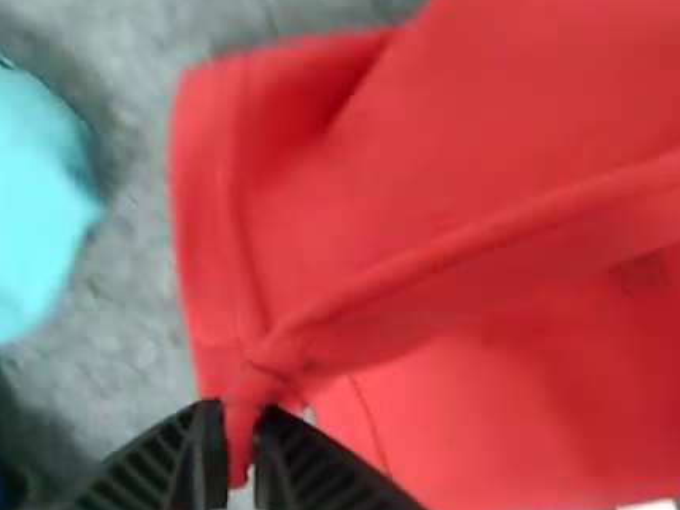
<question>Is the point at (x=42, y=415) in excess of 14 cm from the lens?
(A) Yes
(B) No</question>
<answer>(A) Yes</answer>
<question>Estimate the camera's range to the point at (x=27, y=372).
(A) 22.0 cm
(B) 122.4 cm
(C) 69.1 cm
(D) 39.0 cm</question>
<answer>(A) 22.0 cm</answer>
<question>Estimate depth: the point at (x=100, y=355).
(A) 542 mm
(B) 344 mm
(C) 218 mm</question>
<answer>(C) 218 mm</answer>
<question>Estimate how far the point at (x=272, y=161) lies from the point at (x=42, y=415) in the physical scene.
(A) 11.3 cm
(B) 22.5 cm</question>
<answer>(A) 11.3 cm</answer>
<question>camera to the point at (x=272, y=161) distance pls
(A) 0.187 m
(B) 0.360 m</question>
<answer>(A) 0.187 m</answer>
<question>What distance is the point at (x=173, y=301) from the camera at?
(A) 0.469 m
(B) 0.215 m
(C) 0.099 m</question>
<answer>(B) 0.215 m</answer>
